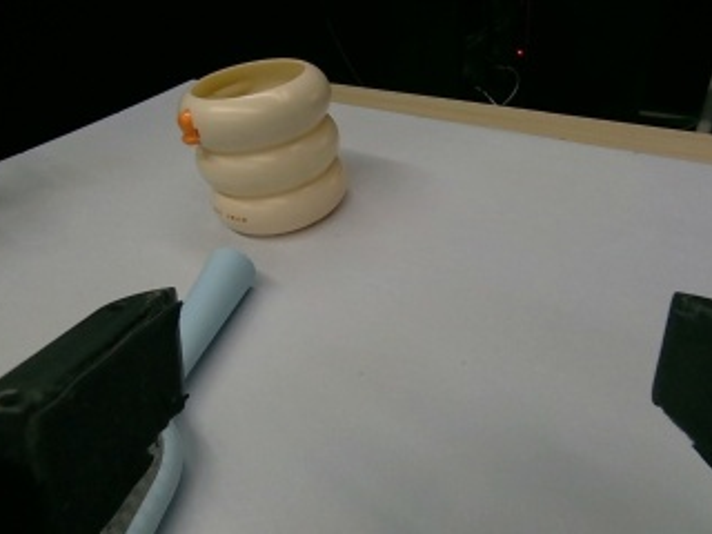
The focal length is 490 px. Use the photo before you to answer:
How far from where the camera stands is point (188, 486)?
0.690 feet

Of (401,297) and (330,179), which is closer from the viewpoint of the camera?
(401,297)

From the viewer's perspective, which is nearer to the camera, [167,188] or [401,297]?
[401,297]

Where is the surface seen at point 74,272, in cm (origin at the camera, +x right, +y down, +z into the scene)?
(-20.6, 0.4, 35.9)

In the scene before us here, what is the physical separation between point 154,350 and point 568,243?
271 mm

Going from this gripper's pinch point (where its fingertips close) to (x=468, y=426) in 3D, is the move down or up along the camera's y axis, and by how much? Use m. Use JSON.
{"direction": "down", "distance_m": 0.063}

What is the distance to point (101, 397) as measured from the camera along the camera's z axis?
65 mm

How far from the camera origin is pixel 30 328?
12.45 inches

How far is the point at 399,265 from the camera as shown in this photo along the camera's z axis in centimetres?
30.3

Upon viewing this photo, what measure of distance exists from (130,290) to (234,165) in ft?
0.366

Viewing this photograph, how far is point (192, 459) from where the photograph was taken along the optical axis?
0.220 meters

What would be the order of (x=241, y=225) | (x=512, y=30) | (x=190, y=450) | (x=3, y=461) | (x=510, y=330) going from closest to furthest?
1. (x=3, y=461)
2. (x=190, y=450)
3. (x=510, y=330)
4. (x=241, y=225)
5. (x=512, y=30)

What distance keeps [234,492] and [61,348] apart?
160mm

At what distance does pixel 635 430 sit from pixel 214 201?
11.55 inches

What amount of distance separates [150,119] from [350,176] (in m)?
0.338

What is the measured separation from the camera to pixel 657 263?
265 mm

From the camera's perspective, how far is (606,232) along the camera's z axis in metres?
0.295

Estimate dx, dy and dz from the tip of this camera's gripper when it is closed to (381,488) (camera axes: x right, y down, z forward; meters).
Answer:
(-0.001, 0.083, 0.082)

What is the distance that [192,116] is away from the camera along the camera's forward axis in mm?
302

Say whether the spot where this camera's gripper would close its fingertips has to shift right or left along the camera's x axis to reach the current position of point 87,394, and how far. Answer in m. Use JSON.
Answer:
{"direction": "left", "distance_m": 0.046}

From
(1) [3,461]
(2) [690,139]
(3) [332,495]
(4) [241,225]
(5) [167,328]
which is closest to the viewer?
(1) [3,461]

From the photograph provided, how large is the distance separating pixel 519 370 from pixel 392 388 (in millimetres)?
61

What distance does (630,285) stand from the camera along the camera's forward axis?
256 mm

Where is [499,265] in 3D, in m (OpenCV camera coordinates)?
(0.086, -0.001, 0.287)

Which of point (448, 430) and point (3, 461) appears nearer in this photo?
point (3, 461)

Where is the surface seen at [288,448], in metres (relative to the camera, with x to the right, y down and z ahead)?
(-0.030, 0.081, 0.216)

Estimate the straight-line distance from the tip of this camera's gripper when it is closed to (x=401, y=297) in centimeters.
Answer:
17.0
